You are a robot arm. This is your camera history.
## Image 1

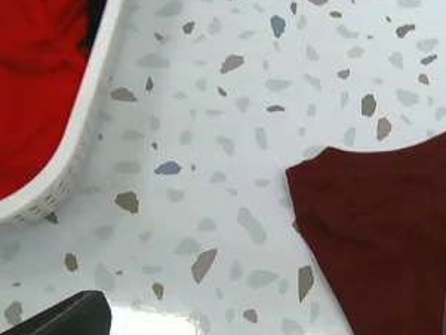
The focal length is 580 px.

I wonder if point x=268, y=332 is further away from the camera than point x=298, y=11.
no
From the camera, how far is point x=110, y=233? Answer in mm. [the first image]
430 mm
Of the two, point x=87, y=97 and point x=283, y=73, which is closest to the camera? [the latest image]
point x=87, y=97
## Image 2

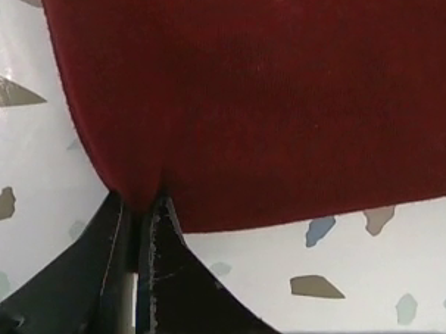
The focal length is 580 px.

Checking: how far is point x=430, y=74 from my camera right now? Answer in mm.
147 mm
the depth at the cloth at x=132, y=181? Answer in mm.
144 mm
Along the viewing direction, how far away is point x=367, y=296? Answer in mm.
182 mm
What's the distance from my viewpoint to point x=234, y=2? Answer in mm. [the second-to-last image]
501 mm
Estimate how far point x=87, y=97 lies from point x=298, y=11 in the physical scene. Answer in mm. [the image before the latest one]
217 mm
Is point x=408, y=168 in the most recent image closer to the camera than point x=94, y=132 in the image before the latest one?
yes
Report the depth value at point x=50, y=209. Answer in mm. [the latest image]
148 mm
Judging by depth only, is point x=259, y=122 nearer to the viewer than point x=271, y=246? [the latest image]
yes
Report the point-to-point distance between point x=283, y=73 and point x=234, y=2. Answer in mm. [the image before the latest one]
79 mm
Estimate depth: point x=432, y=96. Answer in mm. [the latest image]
149 mm
